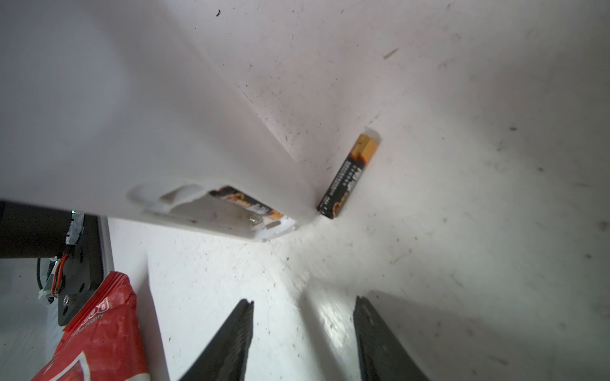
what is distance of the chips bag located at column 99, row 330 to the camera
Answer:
Approximately 6.1in
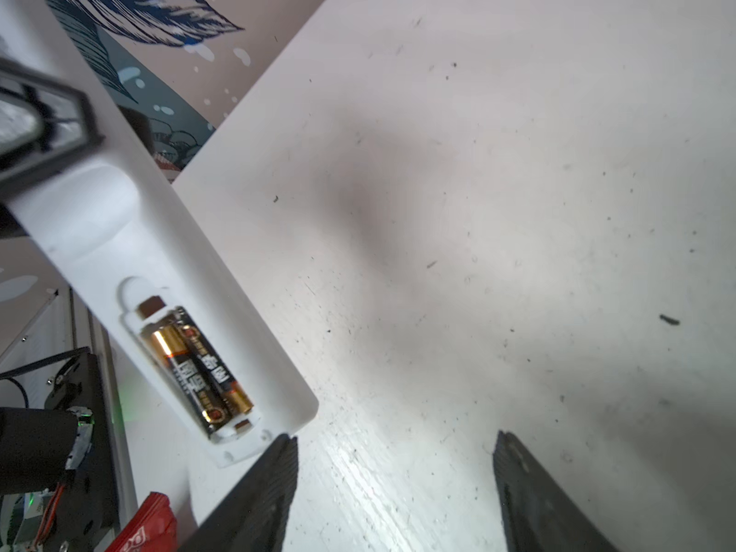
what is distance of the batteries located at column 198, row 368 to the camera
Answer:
Approximately 5.1in
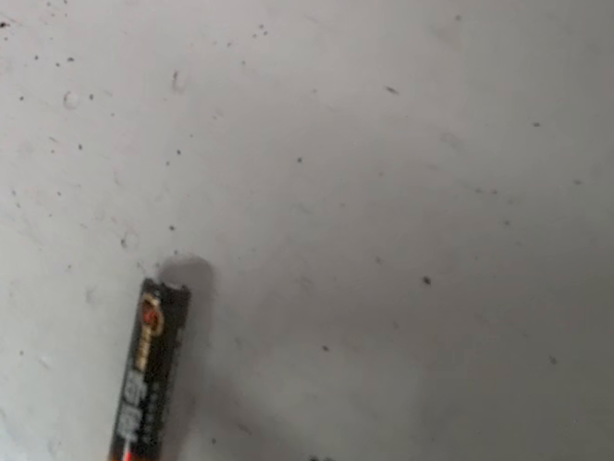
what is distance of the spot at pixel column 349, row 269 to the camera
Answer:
Approximately 5.4in
